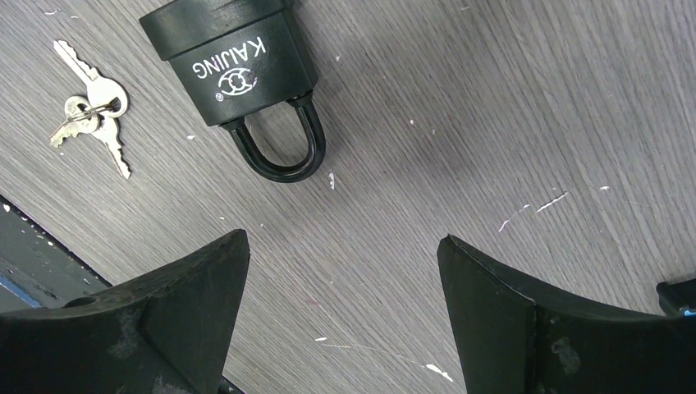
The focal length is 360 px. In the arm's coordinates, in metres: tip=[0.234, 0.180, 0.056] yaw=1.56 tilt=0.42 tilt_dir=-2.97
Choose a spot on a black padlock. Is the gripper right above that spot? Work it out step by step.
Black padlock: at (228, 41)
Where the gripper would land: (351, 191)
Error right in the picture ~ -0.045 m
Error up in the picture ~ 0.075 m
Picture right, in the arm's axes = (cos(yaw), sin(yaw)) = (cos(1.56), sin(1.56)) = (0.011, 1.000)
Picture up, in the arm's axes = (-sin(yaw), cos(yaw)) = (-1.000, 0.011)
Move = error right * picture right + error up * picture up = -0.045 * (0.011, 1.000) + 0.075 * (-1.000, 0.011) = (-0.075, -0.044) m
Target = tip + move = (0.234, 0.180) + (-0.075, -0.044) = (0.159, 0.136) m
Distance to move = sqrt((-0.075)**2 + (-0.044)**2) = 0.087 m
Lined up (within 0.02 m)? 0.087 >= 0.02, so no
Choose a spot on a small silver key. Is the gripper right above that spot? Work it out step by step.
Small silver key: at (105, 135)
Where the gripper would land: (351, 191)
Error right in the picture ~ -0.130 m
Error up in the picture ~ 0.028 m
Picture right, in the arm's axes = (cos(yaw), sin(yaw)) = (cos(1.56), sin(1.56)) = (0.011, 1.000)
Picture up, in the arm's axes = (-sin(yaw), cos(yaw)) = (-1.000, 0.011)
Move = error right * picture right + error up * picture up = -0.130 * (0.011, 1.000) + 0.028 * (-1.000, 0.011) = (-0.029, -0.130) m
Target = tip + move = (0.234, 0.180) + (-0.029, -0.130) = (0.205, 0.050) m
Distance to move = sqrt((-0.029)**2 + (-0.130)**2) = 0.133 m
Lined up (within 0.02 m)? 0.133 >= 0.02, so no
